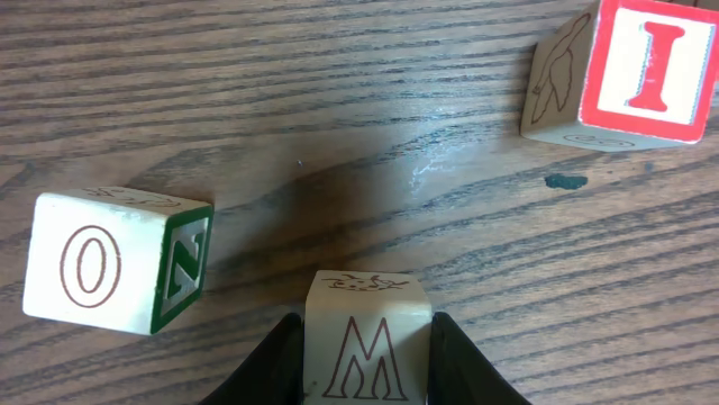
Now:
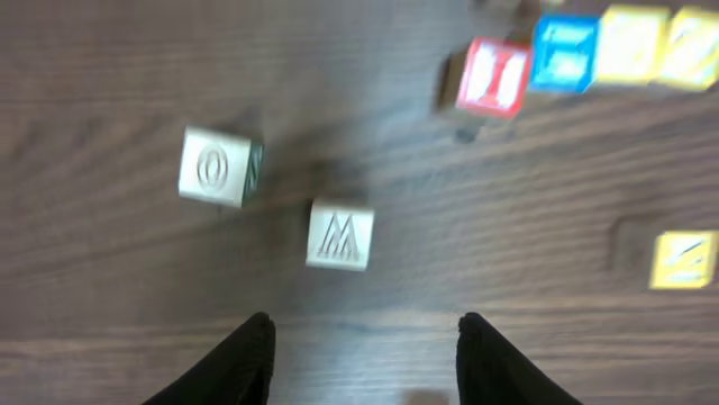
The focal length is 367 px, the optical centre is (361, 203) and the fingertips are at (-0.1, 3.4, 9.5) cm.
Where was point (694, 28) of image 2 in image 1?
out of view
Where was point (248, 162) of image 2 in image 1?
[164, 253]
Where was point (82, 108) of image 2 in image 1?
out of view
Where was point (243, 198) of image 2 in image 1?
[156, 317]
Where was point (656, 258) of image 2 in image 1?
out of view
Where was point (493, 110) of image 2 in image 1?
[659, 124]
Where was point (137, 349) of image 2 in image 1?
out of view
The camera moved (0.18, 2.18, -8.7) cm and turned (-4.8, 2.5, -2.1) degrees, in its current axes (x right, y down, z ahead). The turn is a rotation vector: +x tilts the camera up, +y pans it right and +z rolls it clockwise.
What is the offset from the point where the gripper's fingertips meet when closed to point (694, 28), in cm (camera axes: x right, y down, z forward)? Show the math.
Same point in image 1: out of view, so can't triangulate
Depth ≈ 16.6 cm
Right of the camera ≈ 15.3 cm
Down from the camera ≈ -8.0 cm
From the fingertips = (right, down, depth) - fingertips = (15.3, -8.0, 16.6) - (-0.1, 3.4, 9.5) = (15.4, -11.4, 7.1) cm
If I closed now, would that point be between the fingertips? no
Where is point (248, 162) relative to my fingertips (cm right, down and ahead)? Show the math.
Same point in image 1: (164, 253)
Lens distortion: small
Corrected for the turn = (164, 253) rotated by (4.8, -2.5, 2.1) degrees = (143, 215)
Parallax in x = 143 - 248 = -105 px
Pixels from centre = 143 - 361 = -218 px
Depth = (focal length · move right - pixels from centre · move ahead) / parallax = (367 · 0.18 - (-218) · (-8.7)) / (-105) = (66.06 - 1896.6) / (-105) = -1830.54 / (-105) = 17.4 cm
Right of the camera = (x - centre x) · depth / focal length = (248 - 361) · 17.4 / 367 = -5.4 cm
Down from the camera = (y - centre y) · depth / focal length = (162 - 203) · 17.4 / 367 = -1.9 cm
From the fingertips = (right, down, depth) - fingertips = (-5.4, -1.9, 17.4) - (-0.1, 3.4, 9.5) = (-5.3, -5.3, 7.9) cm
If I closed now, would that point be between the fingertips? no
